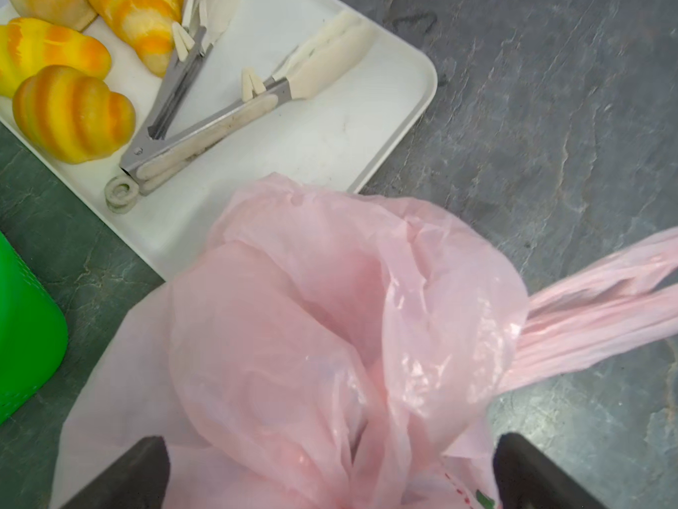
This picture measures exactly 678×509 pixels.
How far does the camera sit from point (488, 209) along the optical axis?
0.27 metres

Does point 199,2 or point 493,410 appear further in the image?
point 199,2

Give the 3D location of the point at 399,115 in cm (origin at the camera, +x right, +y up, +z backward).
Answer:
(5.0, 10.9, -29.0)

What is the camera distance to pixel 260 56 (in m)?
0.31

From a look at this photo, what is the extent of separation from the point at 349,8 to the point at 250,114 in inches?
5.40

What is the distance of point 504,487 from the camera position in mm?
91

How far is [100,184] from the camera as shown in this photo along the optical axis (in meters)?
0.27

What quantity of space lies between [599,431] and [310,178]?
0.859 feet

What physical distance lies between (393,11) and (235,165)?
0.21 m

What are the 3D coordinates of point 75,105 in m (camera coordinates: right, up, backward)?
(-0.201, 0.105, -0.249)

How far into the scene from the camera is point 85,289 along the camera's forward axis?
251 mm

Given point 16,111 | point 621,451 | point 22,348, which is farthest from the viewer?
point 16,111

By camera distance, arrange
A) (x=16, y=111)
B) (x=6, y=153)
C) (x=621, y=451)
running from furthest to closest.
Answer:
(x=6, y=153) → (x=16, y=111) → (x=621, y=451)

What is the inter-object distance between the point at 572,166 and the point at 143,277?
350 millimetres

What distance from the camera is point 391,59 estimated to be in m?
0.30

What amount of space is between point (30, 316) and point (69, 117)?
0.15 m

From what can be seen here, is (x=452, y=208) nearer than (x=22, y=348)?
No

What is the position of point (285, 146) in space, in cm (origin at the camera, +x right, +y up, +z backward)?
(-4.5, 8.4, -28.1)

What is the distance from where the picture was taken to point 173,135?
10.64 inches

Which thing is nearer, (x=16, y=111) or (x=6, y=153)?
(x=16, y=111)

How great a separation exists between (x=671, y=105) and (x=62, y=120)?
0.49 metres

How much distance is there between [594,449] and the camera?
22.4 cm

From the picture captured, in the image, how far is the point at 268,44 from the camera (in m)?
0.31
